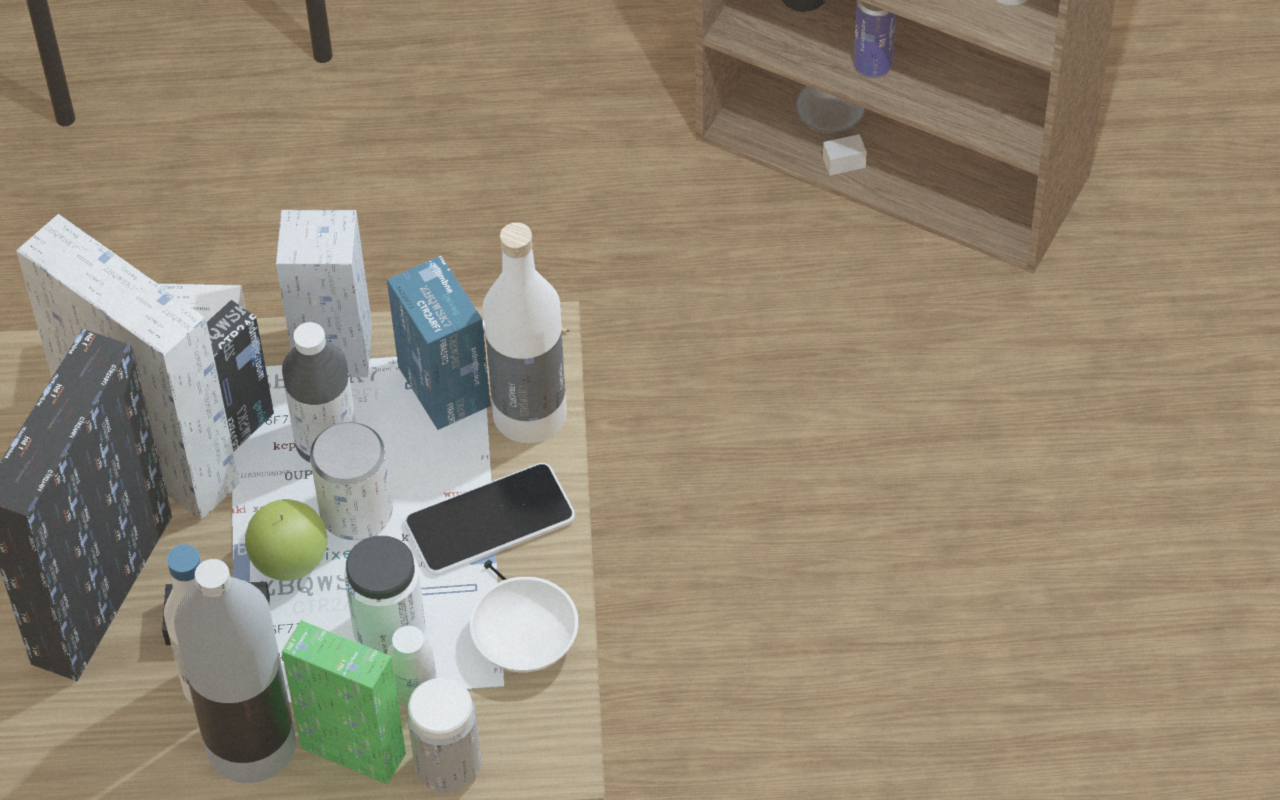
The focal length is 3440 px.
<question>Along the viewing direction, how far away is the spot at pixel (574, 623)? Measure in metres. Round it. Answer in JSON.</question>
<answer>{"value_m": 3.4}</answer>
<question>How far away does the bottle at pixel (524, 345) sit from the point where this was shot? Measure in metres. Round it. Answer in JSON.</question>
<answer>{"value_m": 3.4}</answer>
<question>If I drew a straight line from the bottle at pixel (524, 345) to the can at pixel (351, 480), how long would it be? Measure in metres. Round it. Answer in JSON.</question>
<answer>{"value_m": 0.2}</answer>
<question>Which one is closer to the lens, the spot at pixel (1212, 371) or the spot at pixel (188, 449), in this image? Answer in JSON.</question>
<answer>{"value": "spot at pixel (188, 449)"}</answer>
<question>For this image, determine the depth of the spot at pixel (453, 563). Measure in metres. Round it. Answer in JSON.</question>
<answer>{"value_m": 3.4}</answer>
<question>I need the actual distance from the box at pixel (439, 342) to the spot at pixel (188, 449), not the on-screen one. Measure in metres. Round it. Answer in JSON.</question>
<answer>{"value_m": 0.3}</answer>
